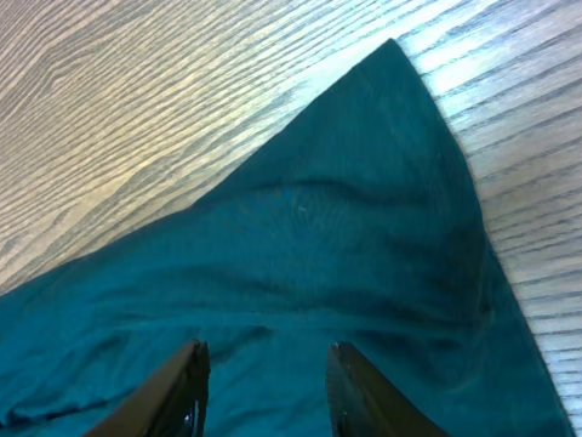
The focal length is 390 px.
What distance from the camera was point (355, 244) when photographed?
0.201m

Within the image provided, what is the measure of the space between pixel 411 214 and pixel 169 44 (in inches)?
6.48

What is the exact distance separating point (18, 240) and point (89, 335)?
4.16 inches

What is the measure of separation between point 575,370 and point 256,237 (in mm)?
162

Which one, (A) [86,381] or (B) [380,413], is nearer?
(B) [380,413]

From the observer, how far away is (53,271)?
0.294 metres

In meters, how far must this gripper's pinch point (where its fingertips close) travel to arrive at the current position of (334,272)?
0.117

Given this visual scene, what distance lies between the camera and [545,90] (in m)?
0.167

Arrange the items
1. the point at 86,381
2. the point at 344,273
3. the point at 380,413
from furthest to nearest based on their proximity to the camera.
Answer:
the point at 86,381 > the point at 344,273 > the point at 380,413

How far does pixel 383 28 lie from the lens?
0.183 m

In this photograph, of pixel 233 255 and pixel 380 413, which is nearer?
pixel 380 413

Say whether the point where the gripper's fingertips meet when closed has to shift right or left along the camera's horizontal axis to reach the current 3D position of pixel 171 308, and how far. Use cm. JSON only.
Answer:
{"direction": "left", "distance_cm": 6.9}

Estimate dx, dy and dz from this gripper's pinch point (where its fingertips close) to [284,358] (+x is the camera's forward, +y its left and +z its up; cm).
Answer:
(13.6, -0.2, -4.8)

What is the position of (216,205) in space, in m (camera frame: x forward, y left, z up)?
(0.221, 0.042, 0.007)

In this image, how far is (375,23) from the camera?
0.184m

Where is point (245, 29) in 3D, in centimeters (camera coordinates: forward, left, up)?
(20.5, 2.4, 10.0)

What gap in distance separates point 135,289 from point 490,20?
23.9 cm

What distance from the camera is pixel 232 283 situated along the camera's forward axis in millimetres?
229

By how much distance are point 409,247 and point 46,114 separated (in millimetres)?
258

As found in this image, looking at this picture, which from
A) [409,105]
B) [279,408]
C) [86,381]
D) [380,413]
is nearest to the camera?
[380,413]

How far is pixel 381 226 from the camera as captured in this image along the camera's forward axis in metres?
0.196

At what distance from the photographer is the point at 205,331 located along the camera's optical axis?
0.245 metres

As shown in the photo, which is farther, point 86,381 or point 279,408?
point 86,381

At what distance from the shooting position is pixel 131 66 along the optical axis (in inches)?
9.23

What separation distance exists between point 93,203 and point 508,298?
0.257m

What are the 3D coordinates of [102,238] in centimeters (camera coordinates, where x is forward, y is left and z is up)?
(27.2, 13.5, -1.4)

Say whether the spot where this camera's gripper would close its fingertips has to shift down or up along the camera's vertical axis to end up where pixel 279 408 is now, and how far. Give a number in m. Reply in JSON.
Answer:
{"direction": "down", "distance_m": 0.083}
